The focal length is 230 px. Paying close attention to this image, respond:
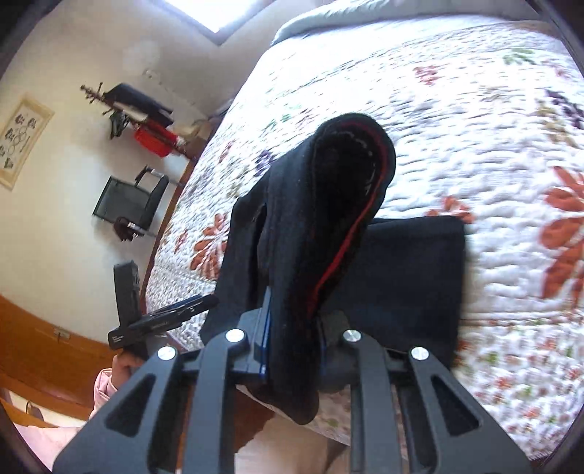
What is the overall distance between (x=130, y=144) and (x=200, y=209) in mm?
2054

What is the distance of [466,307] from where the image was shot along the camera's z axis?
0.505ft

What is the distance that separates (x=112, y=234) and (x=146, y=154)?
35.80 inches

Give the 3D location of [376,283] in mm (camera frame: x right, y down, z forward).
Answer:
(80, 42, 204)

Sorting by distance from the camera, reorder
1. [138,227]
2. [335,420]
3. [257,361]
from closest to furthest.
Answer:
1. [257,361]
2. [335,420]
3. [138,227]

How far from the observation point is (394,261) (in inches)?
7.42

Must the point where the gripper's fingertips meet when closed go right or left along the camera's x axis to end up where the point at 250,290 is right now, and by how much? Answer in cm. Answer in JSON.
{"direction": "left", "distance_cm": 5.8}

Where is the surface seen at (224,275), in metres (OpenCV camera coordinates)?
(-0.110, 0.057, 0.344)

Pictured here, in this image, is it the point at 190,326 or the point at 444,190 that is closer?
the point at 444,190

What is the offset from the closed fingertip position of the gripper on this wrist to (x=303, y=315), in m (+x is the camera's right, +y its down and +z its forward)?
(0.003, -0.006, -0.043)

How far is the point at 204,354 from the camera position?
0.221ft

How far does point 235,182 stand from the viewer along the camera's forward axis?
505mm

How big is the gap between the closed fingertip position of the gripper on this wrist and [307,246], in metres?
0.059

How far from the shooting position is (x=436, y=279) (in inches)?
6.10

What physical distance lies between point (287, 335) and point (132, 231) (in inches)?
74.78

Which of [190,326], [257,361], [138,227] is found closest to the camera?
[257,361]

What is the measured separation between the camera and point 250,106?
779mm

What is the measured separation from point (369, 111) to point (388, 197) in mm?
187

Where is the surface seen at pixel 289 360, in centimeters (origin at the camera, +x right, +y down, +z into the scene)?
(-0.1, 4.7, 7.9)

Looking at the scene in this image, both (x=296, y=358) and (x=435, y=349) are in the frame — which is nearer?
(x=296, y=358)

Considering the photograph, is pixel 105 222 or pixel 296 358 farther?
pixel 105 222

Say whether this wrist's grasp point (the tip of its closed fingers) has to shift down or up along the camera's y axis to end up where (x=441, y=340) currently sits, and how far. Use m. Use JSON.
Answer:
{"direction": "down", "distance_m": 0.052}

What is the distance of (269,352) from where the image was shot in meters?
0.077

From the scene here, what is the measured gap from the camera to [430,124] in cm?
23.6

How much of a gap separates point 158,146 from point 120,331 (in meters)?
2.205

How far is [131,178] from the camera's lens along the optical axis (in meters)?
1.792

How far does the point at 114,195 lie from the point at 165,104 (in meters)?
1.190
